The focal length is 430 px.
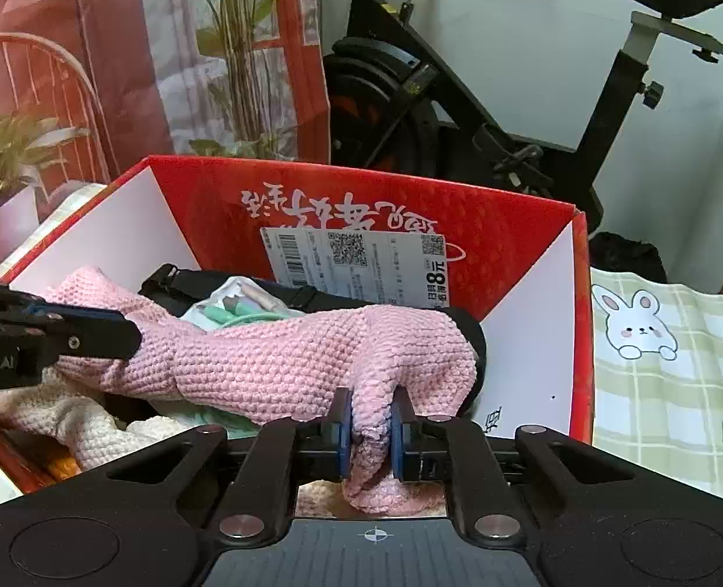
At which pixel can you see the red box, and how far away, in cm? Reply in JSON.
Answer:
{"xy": [581, 332], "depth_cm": 15.0}

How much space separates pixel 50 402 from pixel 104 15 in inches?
24.16

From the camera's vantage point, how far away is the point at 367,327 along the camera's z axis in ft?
0.508

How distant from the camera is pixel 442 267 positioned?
26.1 cm

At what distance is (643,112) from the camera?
0.838 meters

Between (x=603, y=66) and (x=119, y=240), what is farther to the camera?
(x=603, y=66)

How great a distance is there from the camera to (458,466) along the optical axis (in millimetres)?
74

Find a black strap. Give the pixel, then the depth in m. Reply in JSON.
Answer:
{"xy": [176, 280], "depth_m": 0.291}

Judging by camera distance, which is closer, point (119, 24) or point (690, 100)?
point (119, 24)

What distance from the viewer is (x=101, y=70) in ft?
1.692

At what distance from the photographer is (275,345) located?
5.96 inches

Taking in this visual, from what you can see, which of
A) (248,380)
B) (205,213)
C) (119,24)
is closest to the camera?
(248,380)

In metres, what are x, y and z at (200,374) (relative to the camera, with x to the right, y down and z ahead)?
(-0.061, 0.031, 0.155)

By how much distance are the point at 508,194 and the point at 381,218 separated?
0.076 metres

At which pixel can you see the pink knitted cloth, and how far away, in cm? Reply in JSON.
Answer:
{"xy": [298, 362], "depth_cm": 14.6}

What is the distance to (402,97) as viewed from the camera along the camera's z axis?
904 millimetres

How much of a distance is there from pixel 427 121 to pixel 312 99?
26.7cm

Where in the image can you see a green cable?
[239, 318]

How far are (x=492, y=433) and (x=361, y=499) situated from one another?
77mm

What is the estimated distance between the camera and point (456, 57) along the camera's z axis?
41.60 inches

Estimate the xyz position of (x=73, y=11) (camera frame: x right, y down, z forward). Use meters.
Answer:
(-0.422, -0.411, 0.426)

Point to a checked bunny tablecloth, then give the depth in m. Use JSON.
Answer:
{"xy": [710, 385], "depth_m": 0.256}
